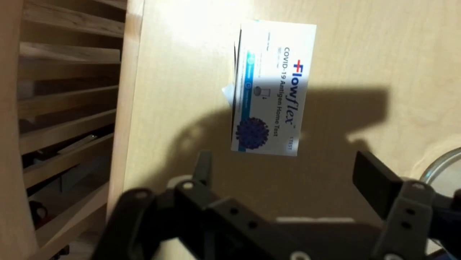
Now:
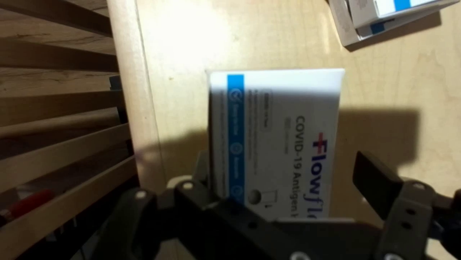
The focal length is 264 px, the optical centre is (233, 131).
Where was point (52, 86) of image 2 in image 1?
[71, 27]
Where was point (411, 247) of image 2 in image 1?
on the gripper
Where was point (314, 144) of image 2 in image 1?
moved
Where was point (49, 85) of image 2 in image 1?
[68, 25]
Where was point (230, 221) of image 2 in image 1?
on the gripper
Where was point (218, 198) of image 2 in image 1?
on the gripper
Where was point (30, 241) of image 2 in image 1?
[39, 181]
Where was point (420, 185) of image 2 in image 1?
on the gripper
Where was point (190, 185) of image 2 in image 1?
on the gripper
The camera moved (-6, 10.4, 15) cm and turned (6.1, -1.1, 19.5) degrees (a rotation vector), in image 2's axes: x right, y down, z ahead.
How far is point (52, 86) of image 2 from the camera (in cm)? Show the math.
Same point in image 1: (71, 27)
Lens distortion: small
Corrected for the turn = (71, 27) rotated by (-6.1, 1.1, -19.5) degrees = (62, 115)
Shift in y = 115 − 86 = 29 px
Pixels from centre = 115 − 131 = -16 px
Depth = (focal length × move down − pixels from centre × move ahead) / shift = (264 × 10.4 − (-16) × 15) / 29 = (2745.6 − (-240)) / 29 = 2985.6 / 29 = 103.0 cm
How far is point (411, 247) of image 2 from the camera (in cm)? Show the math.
Same point in image 1: it moves with the camera, so can't triangulate
Depth ≈ 7.3 cm
